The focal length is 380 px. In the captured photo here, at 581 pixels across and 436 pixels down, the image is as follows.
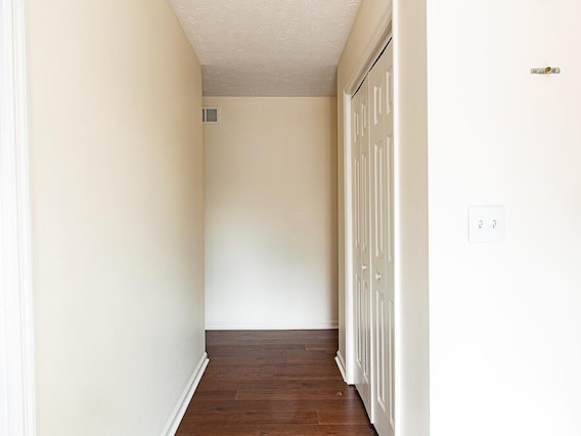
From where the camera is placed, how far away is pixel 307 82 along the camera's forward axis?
3655mm

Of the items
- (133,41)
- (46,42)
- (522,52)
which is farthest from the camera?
(133,41)

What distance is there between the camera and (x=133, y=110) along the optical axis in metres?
1.67

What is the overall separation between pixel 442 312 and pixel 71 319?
119cm

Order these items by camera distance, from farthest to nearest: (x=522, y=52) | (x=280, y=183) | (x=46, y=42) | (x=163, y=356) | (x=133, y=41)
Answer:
(x=280, y=183) → (x=163, y=356) → (x=133, y=41) → (x=522, y=52) → (x=46, y=42)

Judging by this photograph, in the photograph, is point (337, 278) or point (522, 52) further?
point (337, 278)

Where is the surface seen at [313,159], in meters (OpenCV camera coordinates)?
(0.25, -0.65, 4.16)

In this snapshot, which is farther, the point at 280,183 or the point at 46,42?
the point at 280,183

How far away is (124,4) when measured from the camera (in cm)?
157

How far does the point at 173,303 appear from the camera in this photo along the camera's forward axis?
2.28 metres

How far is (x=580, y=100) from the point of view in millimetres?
1299

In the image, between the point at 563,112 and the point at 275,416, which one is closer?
the point at 563,112

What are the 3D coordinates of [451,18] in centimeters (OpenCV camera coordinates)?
(54, -66, 127)

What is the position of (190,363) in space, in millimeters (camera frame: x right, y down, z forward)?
(-714, 1043, 2707)

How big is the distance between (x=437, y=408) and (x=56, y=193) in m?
1.39

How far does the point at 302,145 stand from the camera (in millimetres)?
4157

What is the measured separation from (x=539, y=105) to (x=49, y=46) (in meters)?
1.54

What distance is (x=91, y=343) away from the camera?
128cm

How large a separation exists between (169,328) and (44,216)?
1.33m

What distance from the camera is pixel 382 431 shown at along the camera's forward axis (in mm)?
2018

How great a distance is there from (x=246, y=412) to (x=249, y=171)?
2477mm

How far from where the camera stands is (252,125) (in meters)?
4.14

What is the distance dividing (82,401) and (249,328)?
9.86ft
